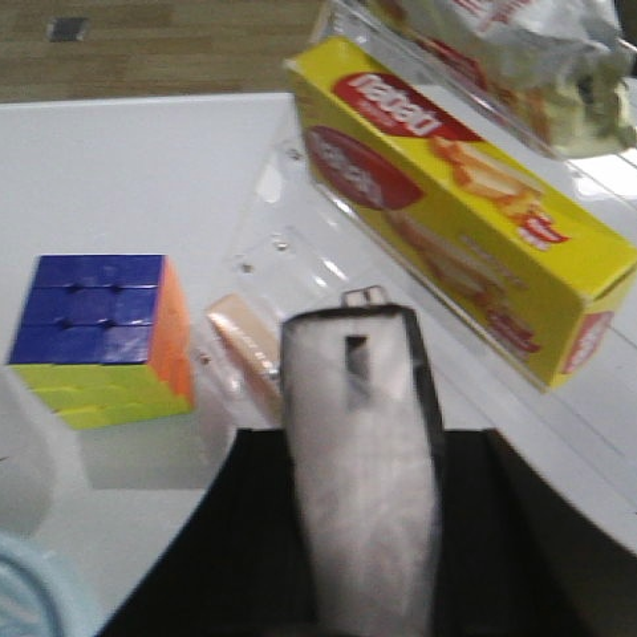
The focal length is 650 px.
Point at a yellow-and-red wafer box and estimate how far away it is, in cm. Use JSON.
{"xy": [514, 252], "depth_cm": 27.8}
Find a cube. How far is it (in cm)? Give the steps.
Location: (101, 339)
Opposite edges: (13, 341), (187, 341)
Apparent size = 187 - 13 = 174 px
Actual size ≈ 11.4 cm
Depth = focal length × actual size / apparent size = 650 × 11.4 / 174 = 42.6 cm
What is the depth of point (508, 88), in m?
0.272
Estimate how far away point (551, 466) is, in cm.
46.3
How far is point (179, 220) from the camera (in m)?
0.590
